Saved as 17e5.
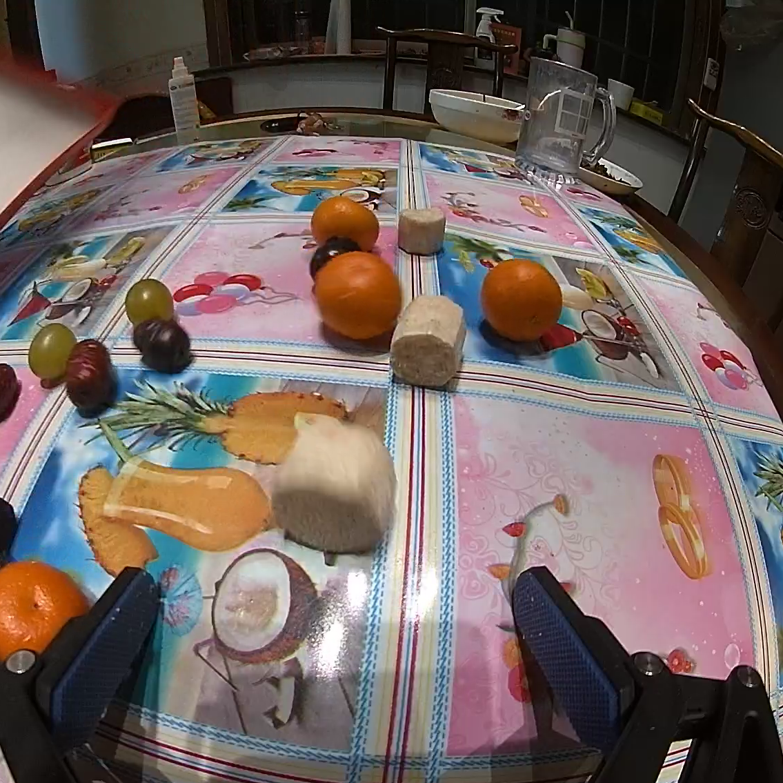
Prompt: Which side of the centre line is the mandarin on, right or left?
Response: Left.

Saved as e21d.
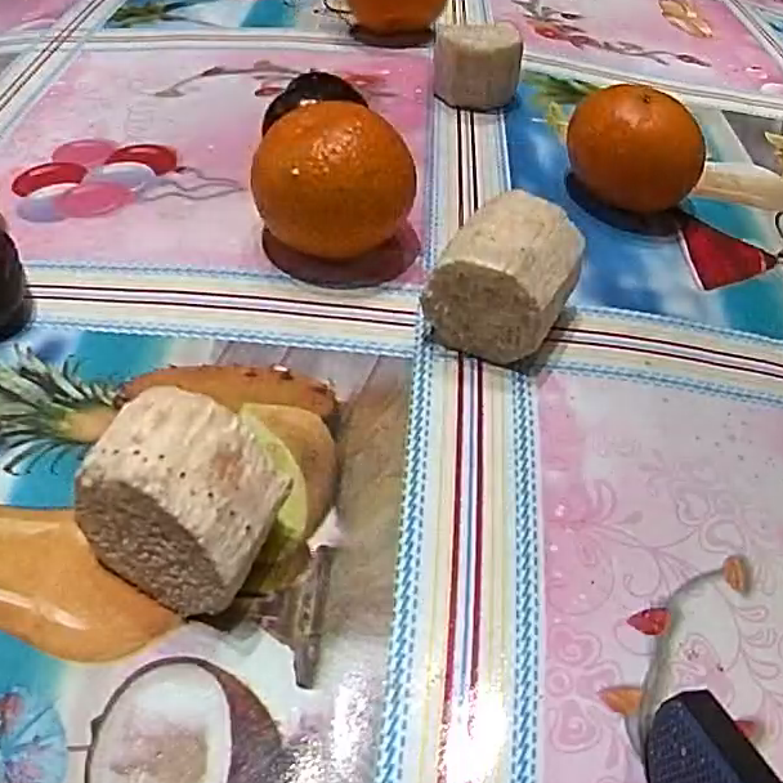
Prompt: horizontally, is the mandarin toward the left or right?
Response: Right.

